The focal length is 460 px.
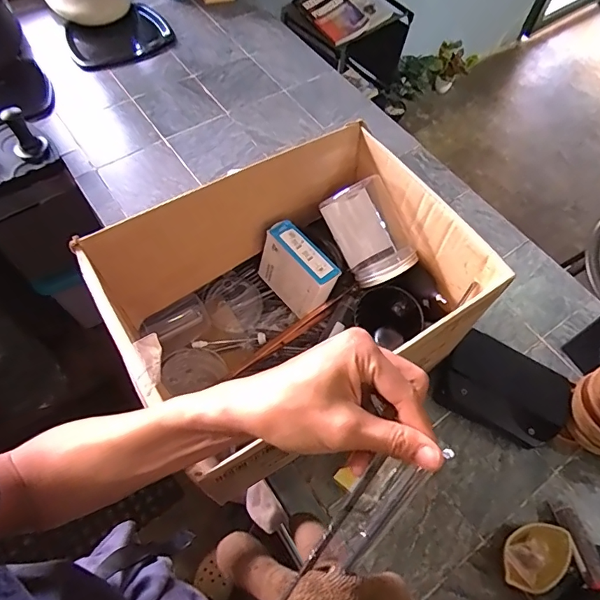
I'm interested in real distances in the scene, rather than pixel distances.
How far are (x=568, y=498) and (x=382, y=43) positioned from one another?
179.5 cm

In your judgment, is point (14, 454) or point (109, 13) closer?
point (14, 454)

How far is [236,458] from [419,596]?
351mm

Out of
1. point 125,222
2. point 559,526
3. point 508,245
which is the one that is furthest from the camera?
point 508,245

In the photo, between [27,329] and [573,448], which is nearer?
[573,448]

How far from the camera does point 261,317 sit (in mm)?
713

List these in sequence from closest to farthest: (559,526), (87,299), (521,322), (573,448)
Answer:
(559,526)
(573,448)
(521,322)
(87,299)

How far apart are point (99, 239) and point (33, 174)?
52.0cm

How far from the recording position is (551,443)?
670 mm

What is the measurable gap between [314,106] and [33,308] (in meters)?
1.18

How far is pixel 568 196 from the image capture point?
7.850 ft

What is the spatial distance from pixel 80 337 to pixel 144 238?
1.49 metres

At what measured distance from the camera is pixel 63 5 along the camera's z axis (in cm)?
115.4

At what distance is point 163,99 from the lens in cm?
101.7

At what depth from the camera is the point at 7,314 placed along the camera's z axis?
1.58 metres

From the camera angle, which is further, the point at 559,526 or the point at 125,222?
the point at 559,526

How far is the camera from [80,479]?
0.38m

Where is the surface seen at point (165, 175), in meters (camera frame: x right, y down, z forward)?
(-0.270, -0.249, 0.914)

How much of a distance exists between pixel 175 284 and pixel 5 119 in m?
0.55

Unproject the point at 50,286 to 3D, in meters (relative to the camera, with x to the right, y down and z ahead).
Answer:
(-0.808, -0.044, 1.477)

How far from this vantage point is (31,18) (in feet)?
3.91

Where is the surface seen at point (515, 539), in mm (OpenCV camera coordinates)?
(275, 307, 583)

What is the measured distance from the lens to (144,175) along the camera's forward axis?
91.7cm
